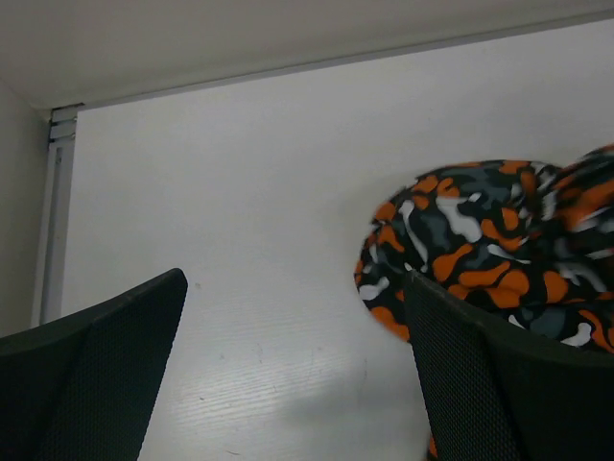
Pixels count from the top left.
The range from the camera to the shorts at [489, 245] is 323 millimeters.
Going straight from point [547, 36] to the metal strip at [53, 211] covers 725 millimeters.
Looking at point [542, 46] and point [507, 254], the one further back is point [542, 46].
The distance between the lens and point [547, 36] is 533 millimeters.
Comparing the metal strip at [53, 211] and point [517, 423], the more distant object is the metal strip at [53, 211].
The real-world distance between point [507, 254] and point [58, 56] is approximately 568 millimeters.
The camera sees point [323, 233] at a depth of 435 millimeters.
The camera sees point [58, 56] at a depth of 474 millimeters.
